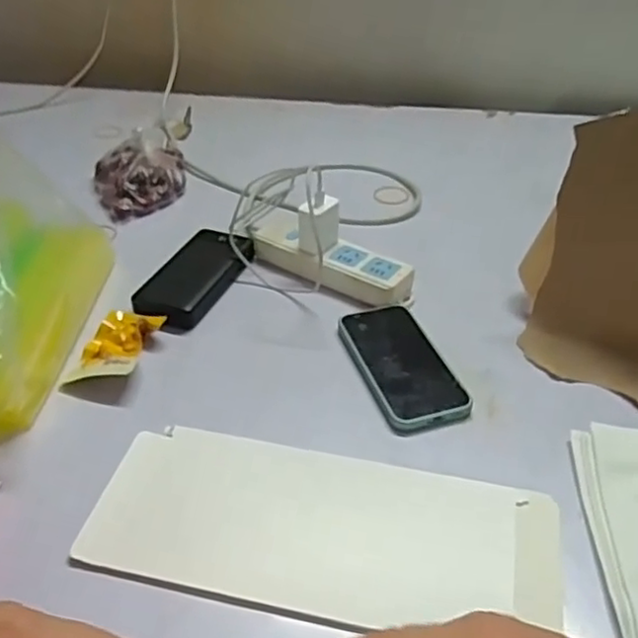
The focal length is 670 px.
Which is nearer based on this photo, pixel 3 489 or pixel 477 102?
pixel 3 489

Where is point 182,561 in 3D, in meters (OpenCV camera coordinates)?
(-0.101, 0.179, 0.498)

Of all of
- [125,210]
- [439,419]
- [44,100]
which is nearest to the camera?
[439,419]

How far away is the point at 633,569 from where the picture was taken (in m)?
0.467

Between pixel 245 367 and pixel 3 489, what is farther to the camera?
pixel 245 367

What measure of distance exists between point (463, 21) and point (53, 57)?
93.6 cm

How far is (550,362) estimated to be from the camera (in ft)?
2.178

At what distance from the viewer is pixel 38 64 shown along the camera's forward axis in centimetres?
156.6

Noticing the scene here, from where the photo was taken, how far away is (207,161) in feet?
3.419

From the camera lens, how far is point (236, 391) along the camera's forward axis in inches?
25.72

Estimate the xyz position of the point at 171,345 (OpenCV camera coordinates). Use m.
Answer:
(-0.148, 0.026, 0.677)

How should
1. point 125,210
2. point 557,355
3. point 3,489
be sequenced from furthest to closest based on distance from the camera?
point 125,210, point 557,355, point 3,489

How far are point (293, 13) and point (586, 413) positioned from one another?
1.148 meters

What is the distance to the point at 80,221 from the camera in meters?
0.767

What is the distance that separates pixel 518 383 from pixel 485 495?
0.145 metres

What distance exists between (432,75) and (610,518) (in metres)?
1.174

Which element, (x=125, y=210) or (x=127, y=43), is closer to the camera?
(x=125, y=210)

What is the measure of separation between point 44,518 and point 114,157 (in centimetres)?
57.6

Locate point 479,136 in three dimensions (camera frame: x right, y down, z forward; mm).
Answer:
(255, -289, 1067)

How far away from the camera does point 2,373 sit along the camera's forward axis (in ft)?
1.725

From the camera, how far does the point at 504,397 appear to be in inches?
24.26

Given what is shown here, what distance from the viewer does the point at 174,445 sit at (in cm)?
55.9

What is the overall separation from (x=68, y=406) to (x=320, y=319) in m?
0.264
